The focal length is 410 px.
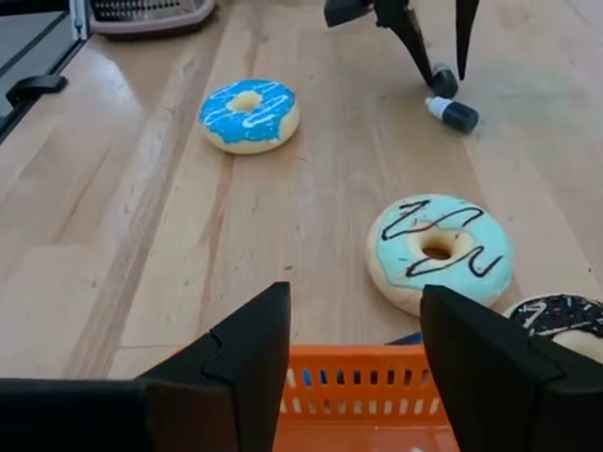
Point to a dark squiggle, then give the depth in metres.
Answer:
[481,273], 0.208 metres

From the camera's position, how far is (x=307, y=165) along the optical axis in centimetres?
32.3

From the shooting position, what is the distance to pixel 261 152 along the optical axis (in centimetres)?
33.5

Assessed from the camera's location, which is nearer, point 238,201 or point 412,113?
point 238,201

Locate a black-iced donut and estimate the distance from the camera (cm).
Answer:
(586,325), 18.3 cm

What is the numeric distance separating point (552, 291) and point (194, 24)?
0.497 meters

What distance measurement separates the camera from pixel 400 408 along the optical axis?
0.181 metres

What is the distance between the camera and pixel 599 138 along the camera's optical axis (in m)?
0.309

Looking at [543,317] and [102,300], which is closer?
[543,317]

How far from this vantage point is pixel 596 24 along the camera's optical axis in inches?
16.90

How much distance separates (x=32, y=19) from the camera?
2.046 feet

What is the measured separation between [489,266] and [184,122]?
294mm

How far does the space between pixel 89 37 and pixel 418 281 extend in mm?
541

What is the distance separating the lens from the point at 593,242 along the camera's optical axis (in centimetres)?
24.6

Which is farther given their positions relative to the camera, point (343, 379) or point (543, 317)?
point (543, 317)

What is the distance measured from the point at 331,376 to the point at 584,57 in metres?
0.413

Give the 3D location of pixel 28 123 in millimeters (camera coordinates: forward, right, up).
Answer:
(408, -268, 100)

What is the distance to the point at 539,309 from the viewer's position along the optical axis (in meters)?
0.190

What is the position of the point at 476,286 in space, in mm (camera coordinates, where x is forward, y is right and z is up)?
(204, 89, -31)
